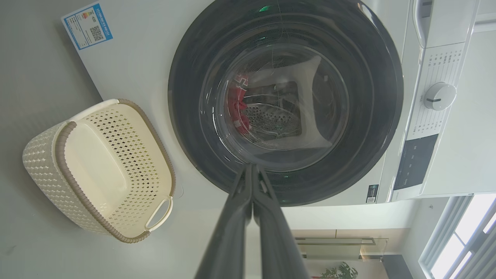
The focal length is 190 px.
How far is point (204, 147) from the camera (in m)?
0.448
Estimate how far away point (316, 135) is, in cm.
41.8
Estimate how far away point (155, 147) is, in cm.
45.7
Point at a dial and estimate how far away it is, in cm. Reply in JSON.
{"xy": [440, 96], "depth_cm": 33.8}
